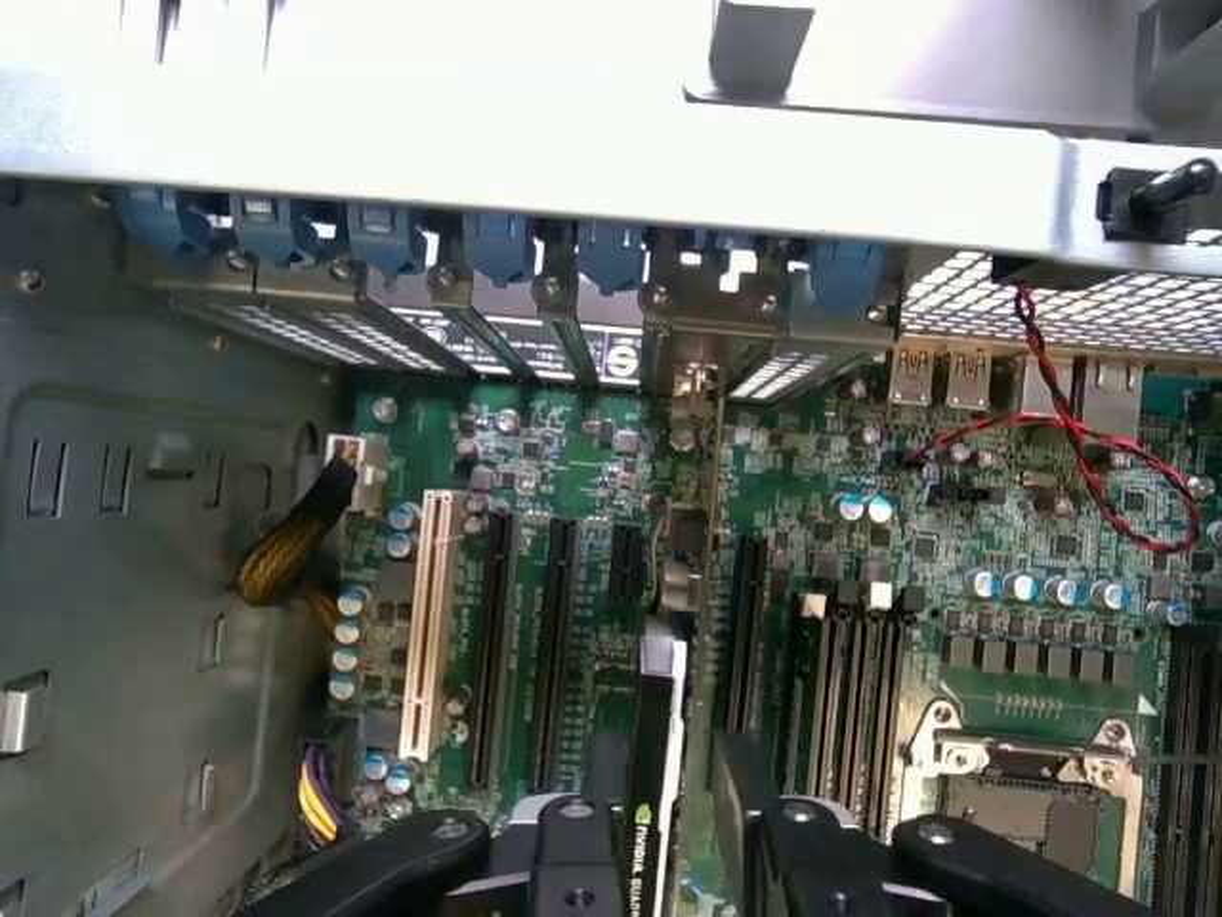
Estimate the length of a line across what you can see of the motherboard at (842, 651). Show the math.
Real size ≈ 27.7 cm
Edges: (335, 641), (1185, 659)
Size in pixels = √((1185 - 335)² + (659 - 641)²) = 850 px
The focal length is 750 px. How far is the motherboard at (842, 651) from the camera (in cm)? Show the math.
Depth = focal length × real size / size in pixels = 750 × 27.7 / 850 = 24.4 cm
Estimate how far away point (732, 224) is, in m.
0.101
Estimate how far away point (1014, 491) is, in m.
0.247
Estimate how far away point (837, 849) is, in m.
0.088
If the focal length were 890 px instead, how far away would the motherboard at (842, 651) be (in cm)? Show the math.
Depth = focal length × real size / size in pixels = 890 × 27.7 / 850 = 29.0 cm
